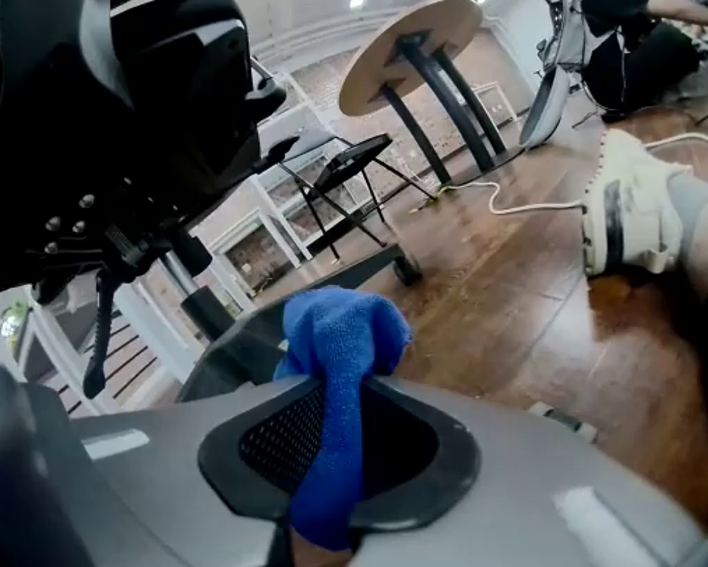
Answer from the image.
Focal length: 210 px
Estimate depth: the blue cloth at (335, 352).
9.6cm
For this image, is the camera closer to the point at (236, 324) or not, when compared with the point at (464, 94)? True or false?
True
dist the point at (511, 321) to the point at (291, 187)?
282.0cm
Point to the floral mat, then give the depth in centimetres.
I'd need a view that shows the floral mat, and this one doesn't.
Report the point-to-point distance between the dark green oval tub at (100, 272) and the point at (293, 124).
I can't find the dark green oval tub in this picture.
